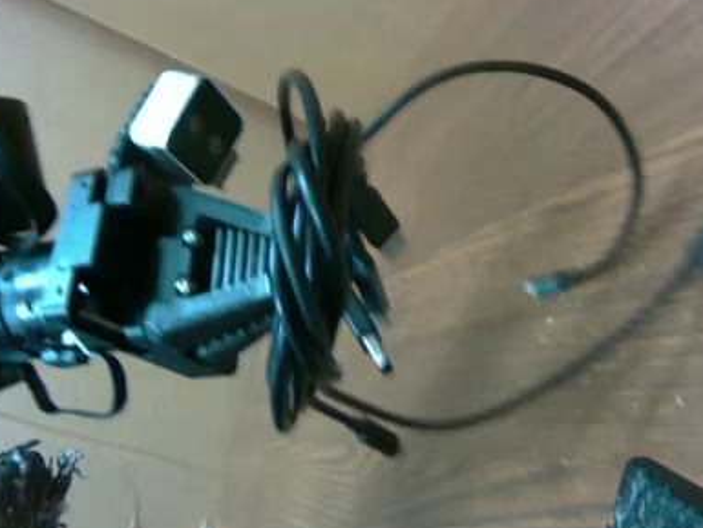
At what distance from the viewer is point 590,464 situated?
0.275m

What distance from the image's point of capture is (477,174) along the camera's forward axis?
47.8cm

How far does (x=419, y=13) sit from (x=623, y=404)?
0.617 meters

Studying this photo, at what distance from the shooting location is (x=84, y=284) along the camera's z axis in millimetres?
219

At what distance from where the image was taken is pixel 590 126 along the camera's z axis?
364mm

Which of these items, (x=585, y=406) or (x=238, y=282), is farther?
(x=585, y=406)

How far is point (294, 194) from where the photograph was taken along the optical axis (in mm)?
183

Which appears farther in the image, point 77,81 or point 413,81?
point 77,81

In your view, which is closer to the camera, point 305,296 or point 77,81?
point 305,296

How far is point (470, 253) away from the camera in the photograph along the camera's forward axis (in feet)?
1.469

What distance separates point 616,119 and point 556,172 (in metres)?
0.052

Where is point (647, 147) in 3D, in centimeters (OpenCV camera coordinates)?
(15.6, -6.2, 31.3)

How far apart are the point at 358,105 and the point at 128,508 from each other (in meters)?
0.686

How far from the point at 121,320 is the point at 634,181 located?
261 millimetres

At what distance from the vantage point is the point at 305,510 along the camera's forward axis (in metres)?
0.570

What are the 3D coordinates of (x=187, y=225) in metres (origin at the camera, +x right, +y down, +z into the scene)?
(-0.067, -0.016, 0.241)

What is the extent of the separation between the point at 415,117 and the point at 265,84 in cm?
40.3

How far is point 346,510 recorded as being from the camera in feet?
1.610

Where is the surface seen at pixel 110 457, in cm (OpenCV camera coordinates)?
(-34.8, 27.9, 84.9)

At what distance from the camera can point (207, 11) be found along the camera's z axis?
2.818ft

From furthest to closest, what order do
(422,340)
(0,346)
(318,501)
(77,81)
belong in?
(77,81) → (318,501) → (422,340) → (0,346)

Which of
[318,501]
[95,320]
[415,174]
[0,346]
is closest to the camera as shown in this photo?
[95,320]
